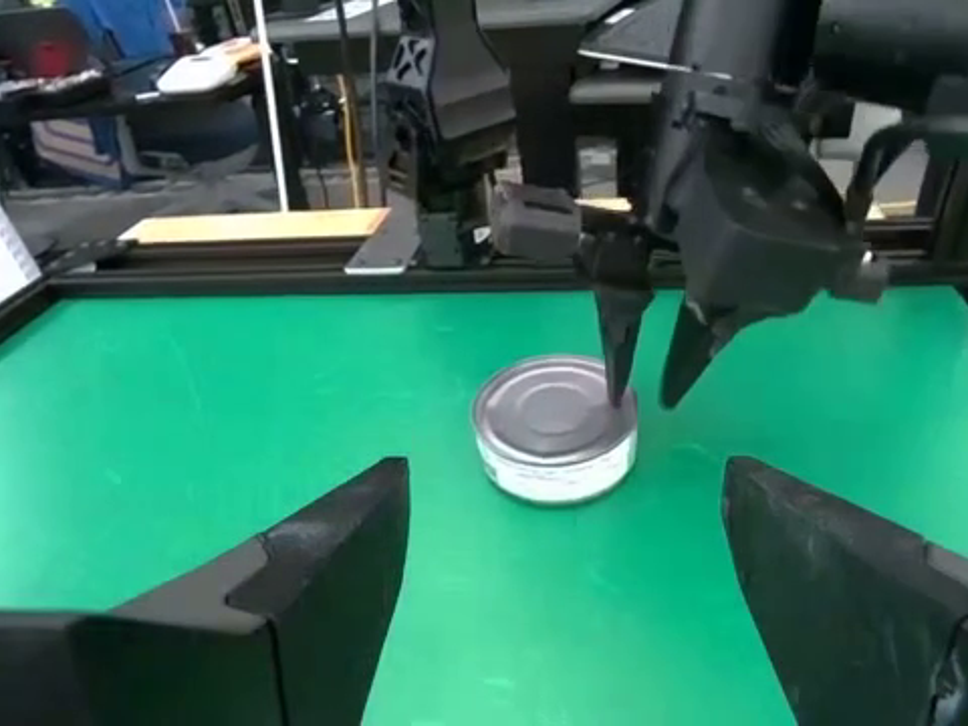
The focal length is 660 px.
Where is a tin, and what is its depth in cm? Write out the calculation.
Location: (555, 436)
Endpoints: (474, 429), (636, 429)
Size in the image = 636 - 474 = 162 px
Actual size ≈ 8.0 cm
Distance from the camera = focal length × actual size / size in the image = 660 × 8.0 / 162 = 32.6 cm
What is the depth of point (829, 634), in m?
0.075
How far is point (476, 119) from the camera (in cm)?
43.3
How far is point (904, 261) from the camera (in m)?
0.454
